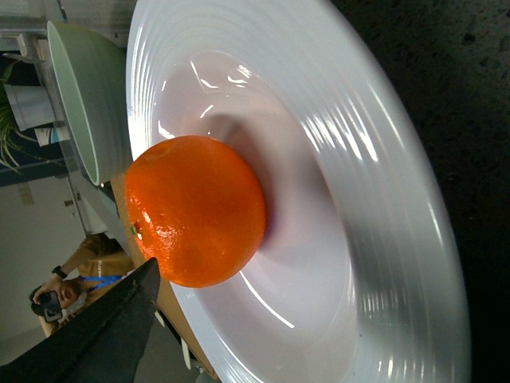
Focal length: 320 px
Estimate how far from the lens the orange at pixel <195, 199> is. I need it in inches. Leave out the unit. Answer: 5.1
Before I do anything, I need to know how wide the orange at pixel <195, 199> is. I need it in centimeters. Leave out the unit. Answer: 6.0
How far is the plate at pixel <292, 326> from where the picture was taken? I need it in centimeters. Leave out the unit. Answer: 15.6
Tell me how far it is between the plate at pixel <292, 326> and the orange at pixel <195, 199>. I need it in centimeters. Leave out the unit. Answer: 8.1
